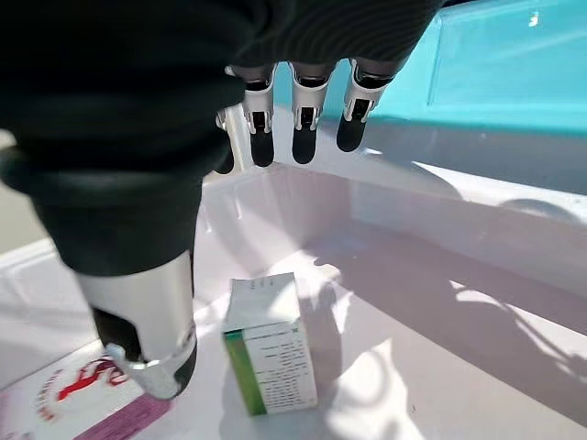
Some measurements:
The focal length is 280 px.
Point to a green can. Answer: Not visible
